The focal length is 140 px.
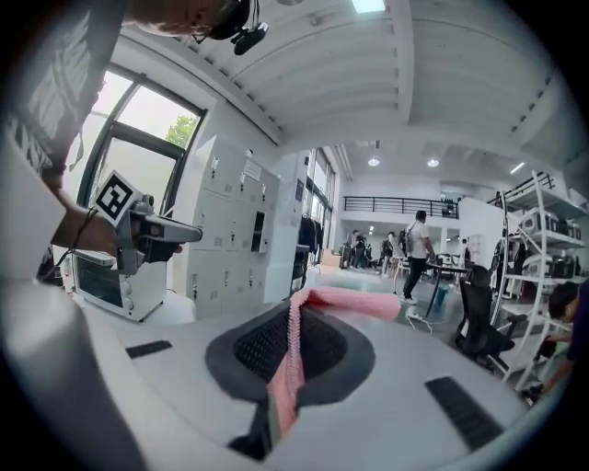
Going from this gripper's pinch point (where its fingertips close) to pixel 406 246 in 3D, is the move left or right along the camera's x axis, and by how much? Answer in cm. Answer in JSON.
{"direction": "right", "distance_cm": 190.4}

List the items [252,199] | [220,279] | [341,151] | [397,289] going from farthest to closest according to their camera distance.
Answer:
[341,151]
[397,289]
[252,199]
[220,279]

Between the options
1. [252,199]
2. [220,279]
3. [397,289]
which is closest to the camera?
[220,279]

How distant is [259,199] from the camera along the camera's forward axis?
53.51 inches

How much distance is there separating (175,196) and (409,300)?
11.795 feet

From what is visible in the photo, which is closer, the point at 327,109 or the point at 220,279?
the point at 220,279

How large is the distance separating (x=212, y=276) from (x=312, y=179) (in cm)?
382.3

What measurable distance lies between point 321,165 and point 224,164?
4.581 metres

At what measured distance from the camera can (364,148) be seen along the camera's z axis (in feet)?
15.150

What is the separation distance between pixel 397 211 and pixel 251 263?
20.221ft

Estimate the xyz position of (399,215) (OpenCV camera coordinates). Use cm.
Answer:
(444.3, -74.6, 499.8)

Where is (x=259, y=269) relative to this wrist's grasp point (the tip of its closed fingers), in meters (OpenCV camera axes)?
(-0.366, 0.348, 1.365)

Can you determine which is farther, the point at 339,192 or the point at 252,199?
the point at 339,192

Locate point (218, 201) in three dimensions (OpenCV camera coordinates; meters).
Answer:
(-0.585, -0.245, 0.988)

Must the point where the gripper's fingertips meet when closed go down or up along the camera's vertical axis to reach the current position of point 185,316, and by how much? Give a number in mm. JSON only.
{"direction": "down", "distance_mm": 328}

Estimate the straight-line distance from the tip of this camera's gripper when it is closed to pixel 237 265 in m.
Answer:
1.238

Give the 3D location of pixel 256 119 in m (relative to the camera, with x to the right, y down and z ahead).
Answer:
(-0.506, -1.535, 1.521)

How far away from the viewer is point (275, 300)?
1.667 metres

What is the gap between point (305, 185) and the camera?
311.1 cm

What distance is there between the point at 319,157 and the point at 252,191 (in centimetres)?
425.2

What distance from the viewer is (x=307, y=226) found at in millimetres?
3145

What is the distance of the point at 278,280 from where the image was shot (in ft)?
5.535

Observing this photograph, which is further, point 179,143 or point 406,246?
point 406,246

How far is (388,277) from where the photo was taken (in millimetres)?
3824

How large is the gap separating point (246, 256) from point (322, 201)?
4146 millimetres

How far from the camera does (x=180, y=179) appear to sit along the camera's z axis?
1179 mm

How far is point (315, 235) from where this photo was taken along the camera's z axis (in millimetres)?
3121
